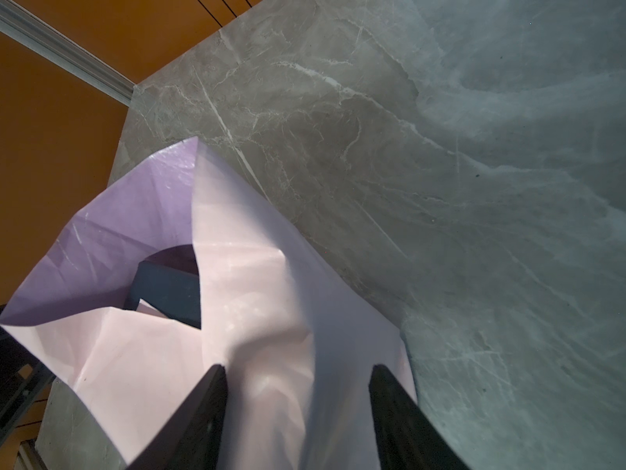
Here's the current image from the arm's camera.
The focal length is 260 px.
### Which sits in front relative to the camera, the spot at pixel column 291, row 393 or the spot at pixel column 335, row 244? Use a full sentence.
Checking the spot at pixel column 291, row 393 against the spot at pixel column 335, row 244, the one with less depth is the spot at pixel column 291, row 393.

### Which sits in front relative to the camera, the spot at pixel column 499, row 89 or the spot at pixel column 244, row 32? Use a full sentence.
Checking the spot at pixel column 499, row 89 against the spot at pixel column 244, row 32, the one with less depth is the spot at pixel column 499, row 89.

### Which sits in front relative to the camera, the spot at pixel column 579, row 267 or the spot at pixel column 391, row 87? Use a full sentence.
Checking the spot at pixel column 579, row 267 against the spot at pixel column 391, row 87, the one with less depth is the spot at pixel column 579, row 267.

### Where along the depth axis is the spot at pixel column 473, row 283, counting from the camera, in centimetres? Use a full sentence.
The distance from the camera to the spot at pixel column 473, row 283 is 17.7 cm.

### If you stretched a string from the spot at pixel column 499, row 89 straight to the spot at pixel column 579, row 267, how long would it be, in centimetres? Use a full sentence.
In the real scene, the spot at pixel column 499, row 89 and the spot at pixel column 579, row 267 are separated by 12.1 cm, point to point.

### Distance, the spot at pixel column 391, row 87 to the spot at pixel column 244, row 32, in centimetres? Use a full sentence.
A straight line from the spot at pixel column 391, row 87 to the spot at pixel column 244, row 32 would be 28.3 cm long.

